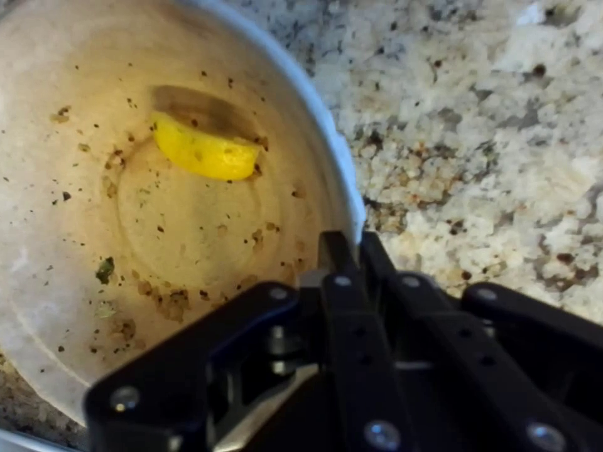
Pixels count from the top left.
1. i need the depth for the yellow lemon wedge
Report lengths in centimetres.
21.0 cm
